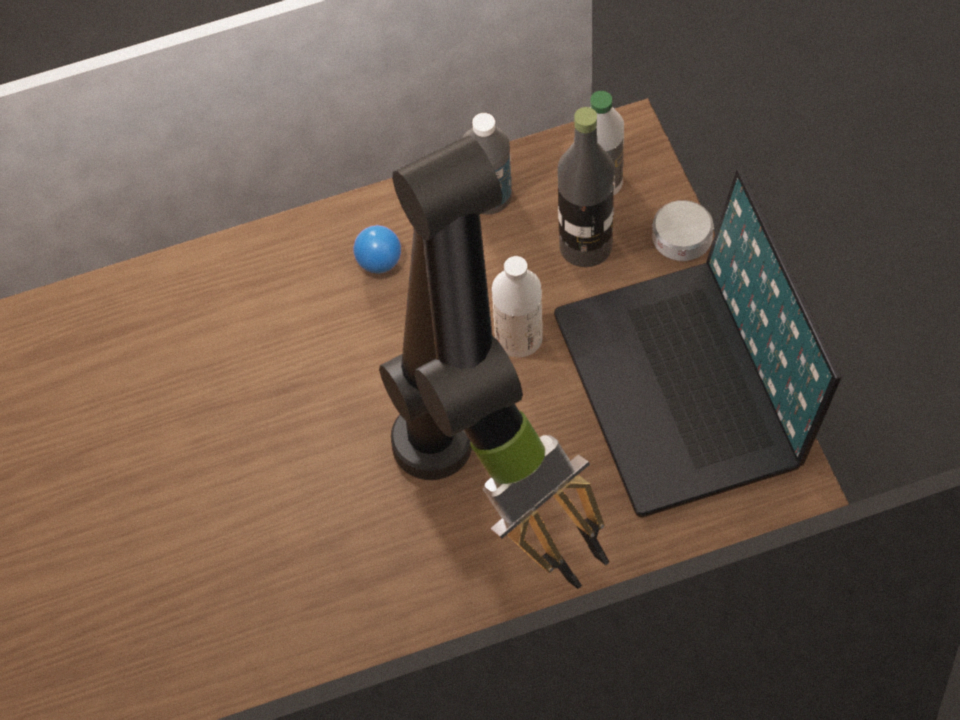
Prompt: how far away is the can seen at (682, 230) from the camera in this shot
Response: ~3.44 m

Prompt: How far apart, point to point, are the bottle seen at (585, 196) and the spot at pixel (782, 311)?
Response: ~0.31 m

Prompt: is the camera less than 1.6 m away from the laptop seen at (705, 367)
Response: no

Prompt: How far into the scene is the bottle seen at (585, 196), counting from the camera?
Response: ~3.31 m

Prompt: Which has the larger distance to the camera, the spot at pixel (841, 260) or the spot at pixel (611, 491)?
Response: the spot at pixel (841, 260)

Prompt: I need to know which is nearer the camera, the spot at pixel (782, 311) or the spot at pixel (777, 227).
Response: the spot at pixel (782, 311)

Prompt: I need to know: is the spot at pixel (28, 624) nearer the camera than the spot at pixel (782, 607) is?
Response: no

